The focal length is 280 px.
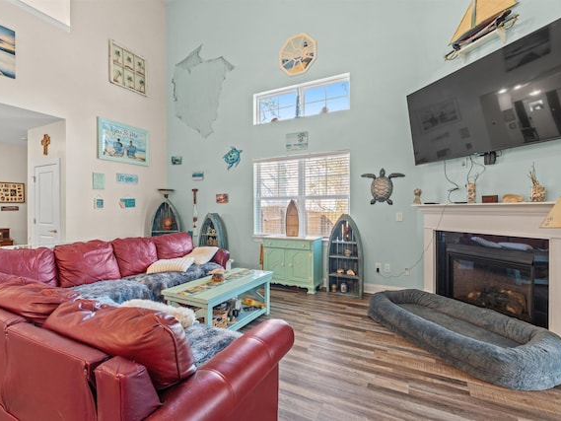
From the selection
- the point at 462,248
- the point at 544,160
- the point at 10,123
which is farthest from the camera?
the point at 10,123

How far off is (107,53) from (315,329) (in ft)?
17.8

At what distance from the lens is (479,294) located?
3096 mm

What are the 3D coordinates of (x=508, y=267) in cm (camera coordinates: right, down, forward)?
(221, 56, 283)

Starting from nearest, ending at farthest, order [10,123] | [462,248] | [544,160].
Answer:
[544,160]
[462,248]
[10,123]

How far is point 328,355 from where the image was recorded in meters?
2.38

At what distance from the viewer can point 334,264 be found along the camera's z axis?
4186mm

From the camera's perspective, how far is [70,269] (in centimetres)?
294

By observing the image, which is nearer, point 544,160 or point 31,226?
point 544,160

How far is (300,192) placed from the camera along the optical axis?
15.2 ft

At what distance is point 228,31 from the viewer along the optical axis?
16.9 ft

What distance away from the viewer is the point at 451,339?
88.0 inches

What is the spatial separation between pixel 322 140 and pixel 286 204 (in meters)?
1.20

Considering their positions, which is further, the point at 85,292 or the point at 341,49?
the point at 341,49

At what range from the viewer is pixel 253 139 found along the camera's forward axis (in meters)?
4.90

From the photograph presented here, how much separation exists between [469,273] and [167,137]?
224 inches

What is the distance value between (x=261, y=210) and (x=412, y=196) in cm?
239

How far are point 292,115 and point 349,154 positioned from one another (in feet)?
3.93

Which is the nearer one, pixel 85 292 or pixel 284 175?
pixel 85 292

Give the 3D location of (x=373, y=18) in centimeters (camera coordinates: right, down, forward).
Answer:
(130, -271, 403)

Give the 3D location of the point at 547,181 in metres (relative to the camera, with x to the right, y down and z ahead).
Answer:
(2.37, -0.25, 2.59)

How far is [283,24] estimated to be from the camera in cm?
465

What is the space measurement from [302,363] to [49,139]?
4941 millimetres
